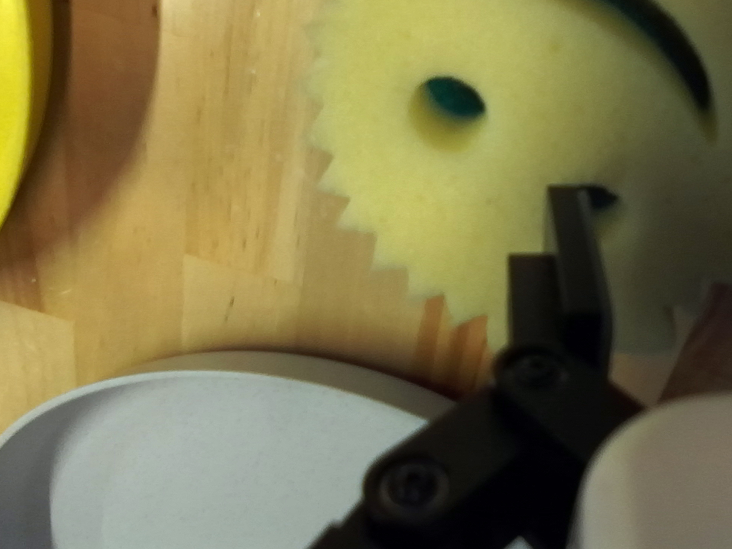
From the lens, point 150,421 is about 27.3 cm away.
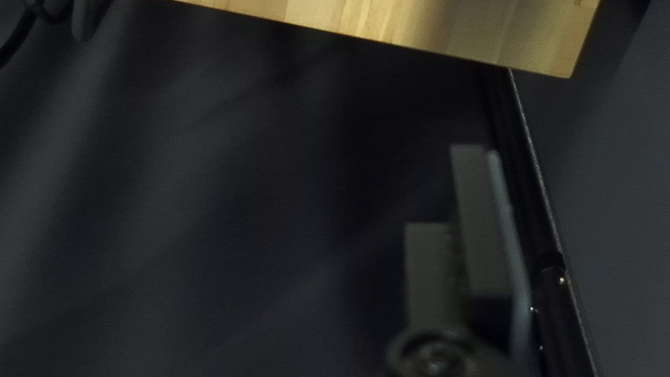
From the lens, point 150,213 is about 85.1 cm away.
